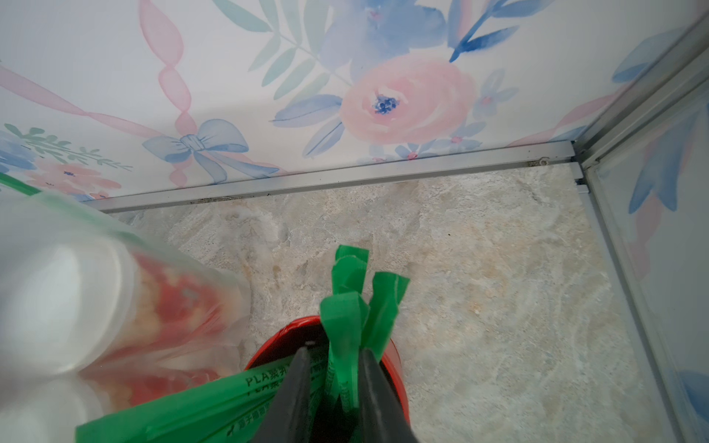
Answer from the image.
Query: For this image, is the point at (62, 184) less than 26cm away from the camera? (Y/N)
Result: N
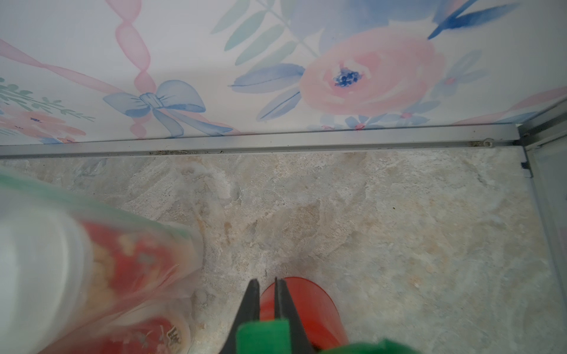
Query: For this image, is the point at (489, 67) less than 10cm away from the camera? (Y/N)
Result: N
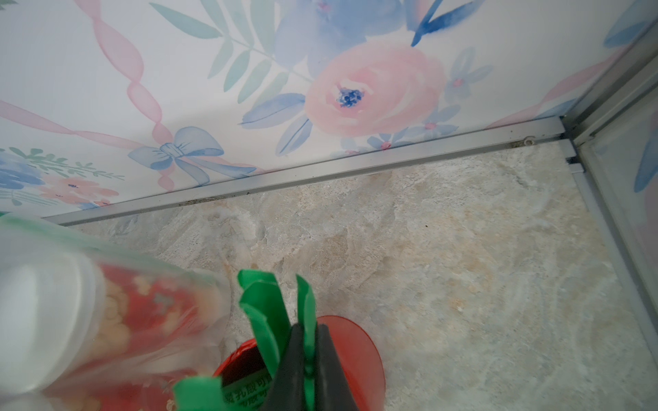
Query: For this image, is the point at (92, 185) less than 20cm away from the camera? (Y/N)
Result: N
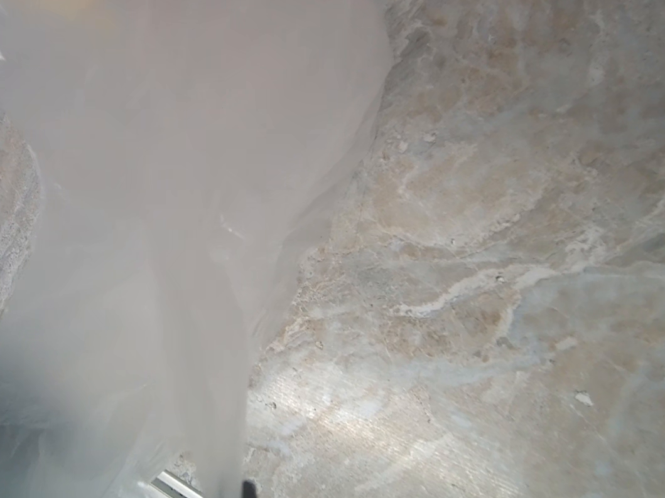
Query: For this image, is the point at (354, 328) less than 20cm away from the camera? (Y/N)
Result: N
